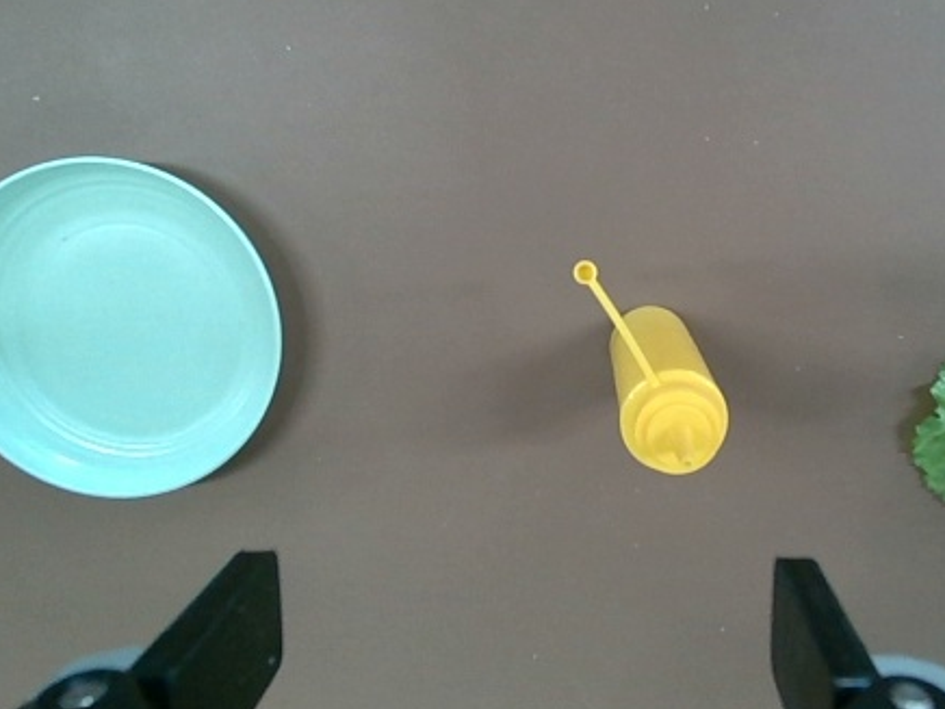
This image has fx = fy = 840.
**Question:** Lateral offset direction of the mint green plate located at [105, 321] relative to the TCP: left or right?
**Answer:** left

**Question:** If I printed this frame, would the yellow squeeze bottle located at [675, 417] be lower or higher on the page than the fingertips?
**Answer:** higher

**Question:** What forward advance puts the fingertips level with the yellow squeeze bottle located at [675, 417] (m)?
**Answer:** 0.19 meters

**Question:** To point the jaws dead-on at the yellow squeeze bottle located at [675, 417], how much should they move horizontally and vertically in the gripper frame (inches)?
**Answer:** right 2 inches / down 1 inch

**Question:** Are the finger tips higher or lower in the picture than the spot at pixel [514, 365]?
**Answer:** lower

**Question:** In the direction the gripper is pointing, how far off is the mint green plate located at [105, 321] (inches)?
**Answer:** 13 inches

